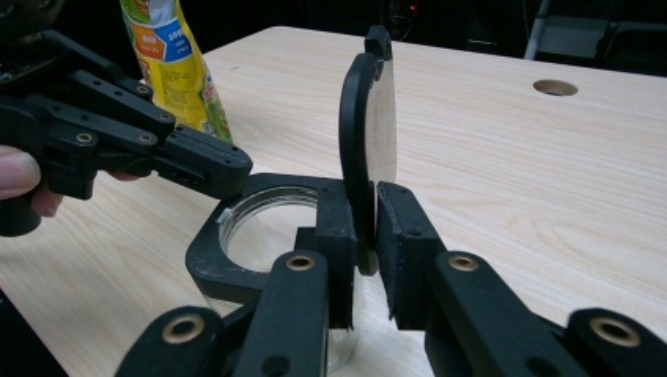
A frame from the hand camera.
1. Along the viewing direction, how far away is the hinged lid at [362, 118]?
Options: 0.031 m | 0.090 m | 0.053 m
0.090 m
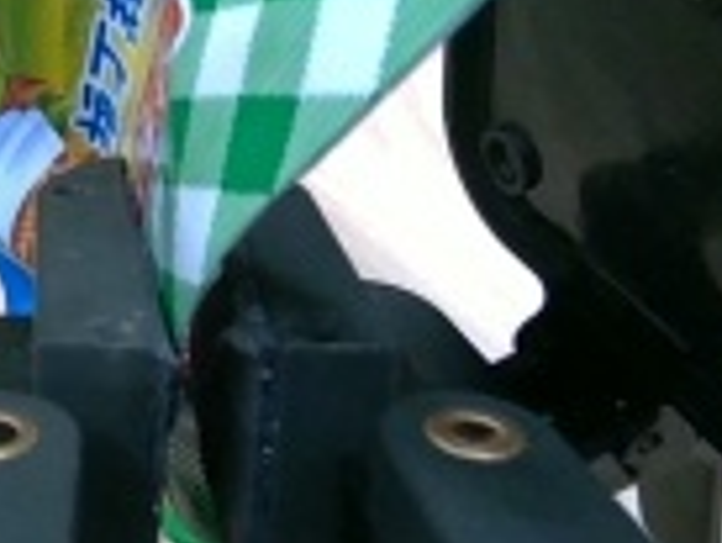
2. Along the viewing direction, how far away is point [281, 18]?
Options: 0.034 m | 0.016 m | 0.007 m | 0.074 m
0.074 m
